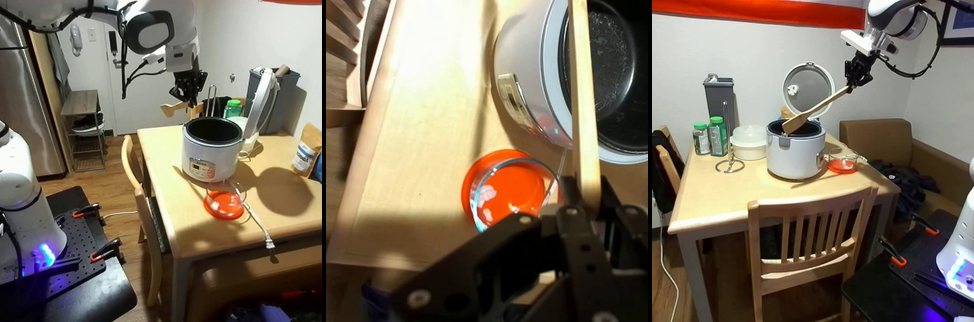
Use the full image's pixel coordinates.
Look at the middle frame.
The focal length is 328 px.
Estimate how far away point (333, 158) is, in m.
1.309
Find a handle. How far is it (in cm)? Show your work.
Position in the image: (585, 98)
Edge pixels: (572, 106), (594, 104)
Size in pixels = sqrt((594 - 572)**2 + (106 - 104)**2) = 22 px
Real size ~ 1.2 cm
Distance from the camera = focal length * real size / size in pixels = 328 * 1.2 / 22 = 17.9 cm
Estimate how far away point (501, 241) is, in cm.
10.7
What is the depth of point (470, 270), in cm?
9.3
